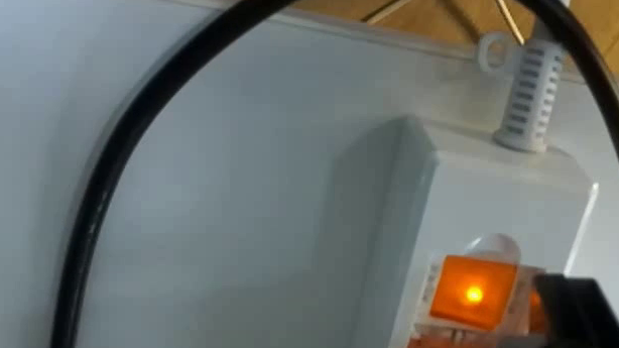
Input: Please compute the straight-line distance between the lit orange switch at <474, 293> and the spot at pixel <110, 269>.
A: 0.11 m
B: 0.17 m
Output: A: 0.11 m
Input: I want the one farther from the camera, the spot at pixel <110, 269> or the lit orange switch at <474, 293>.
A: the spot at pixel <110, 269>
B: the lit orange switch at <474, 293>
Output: A: the spot at pixel <110, 269>
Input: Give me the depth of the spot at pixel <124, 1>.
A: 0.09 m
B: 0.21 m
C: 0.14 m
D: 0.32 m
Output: B: 0.21 m
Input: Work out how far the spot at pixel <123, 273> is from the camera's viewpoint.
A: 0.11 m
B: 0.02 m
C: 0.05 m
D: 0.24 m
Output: D: 0.24 m
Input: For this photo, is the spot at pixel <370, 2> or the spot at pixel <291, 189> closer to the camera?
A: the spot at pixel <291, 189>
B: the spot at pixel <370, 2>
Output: A: the spot at pixel <291, 189>
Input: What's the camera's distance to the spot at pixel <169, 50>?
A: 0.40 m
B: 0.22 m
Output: B: 0.22 m
